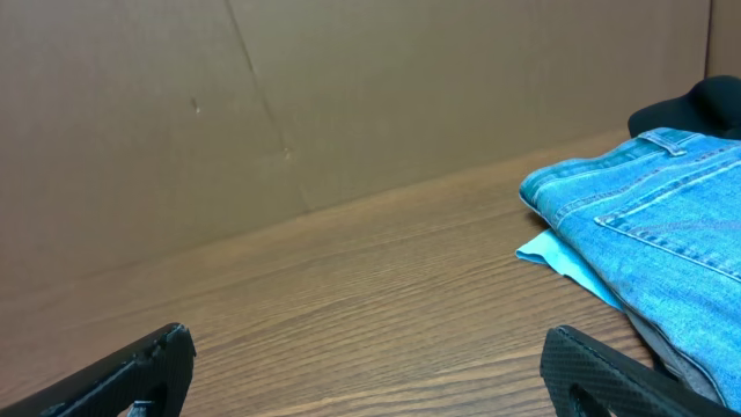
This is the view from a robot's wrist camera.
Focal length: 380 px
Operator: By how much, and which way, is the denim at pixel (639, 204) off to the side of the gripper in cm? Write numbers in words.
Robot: Twenty-four centimetres to the right
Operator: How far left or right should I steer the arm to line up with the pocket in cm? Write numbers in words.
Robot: Twenty-five centimetres to the right
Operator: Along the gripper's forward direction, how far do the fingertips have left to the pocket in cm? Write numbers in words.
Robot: Nineteen centimetres
